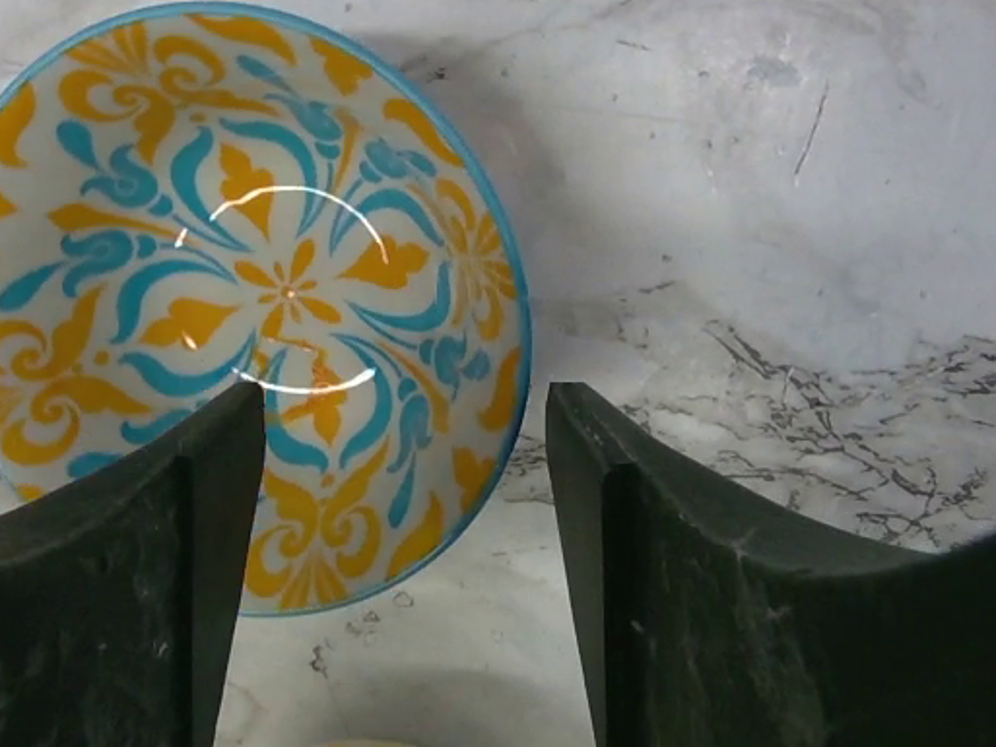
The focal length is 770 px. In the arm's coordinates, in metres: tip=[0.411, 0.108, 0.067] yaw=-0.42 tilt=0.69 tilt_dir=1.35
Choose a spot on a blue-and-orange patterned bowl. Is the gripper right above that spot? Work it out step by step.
Blue-and-orange patterned bowl: pixel (233, 305)
Spot straight below the gripper: (429, 354)
Gap right in the image ≈ -0.052 m
Gap up in the image ≈ 0.009 m
Image right, in the arm's axes = (cos(yaw), sin(yaw)) = (cos(-0.42), sin(-0.42)) = (0.913, -0.408)
Image up, in the arm's axes = (-sin(yaw), cos(yaw)) = (0.408, 0.913)
Move = gap right × image right + gap up × image up = -0.052 × (0.913, -0.408) + 0.009 × (0.408, 0.913) = (-0.044, 0.029) m
Target = tip + move = (0.411, 0.108) + (-0.044, 0.029) = (0.367, 0.137) m
Length of the move = √((-0.044)² + 0.029²) = 0.053 m
Lined up (within 0.02 m)? 0.053 ≥ 0.02, so no
